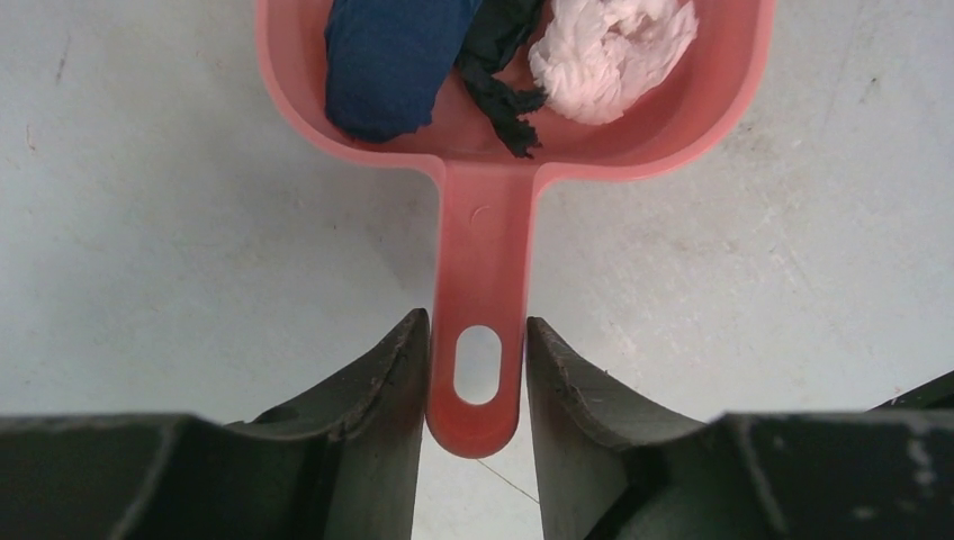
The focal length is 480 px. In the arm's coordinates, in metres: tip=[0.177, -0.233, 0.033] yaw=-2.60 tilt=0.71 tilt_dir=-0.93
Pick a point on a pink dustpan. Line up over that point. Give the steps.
Pink dustpan: pixel (684, 117)
Where the gripper would land: (474, 329)
Offset right in the image ≈ 0.057 m
Offset up in the image ≈ 0.062 m
Image right, in the arm's axes = (cos(yaw), sin(yaw)) = (cos(-2.60), sin(-2.60)) = (-0.857, -0.516)
Image up, in the arm's axes = (-sin(yaw), cos(yaw)) = (0.516, -0.857)
Move = offset right · image right + offset up · image up = 0.057 · (-0.857, -0.516) + 0.062 · (0.516, -0.857) = (-0.017, -0.083) m
Target = tip + move = (0.177, -0.233) + (-0.017, -0.083) = (0.160, -0.316) m
Length of the move = √((-0.017)² + (-0.083)²) = 0.085 m
Lined up to begin with (within 0.02 m)? 0.085 ≥ 0.02, so no
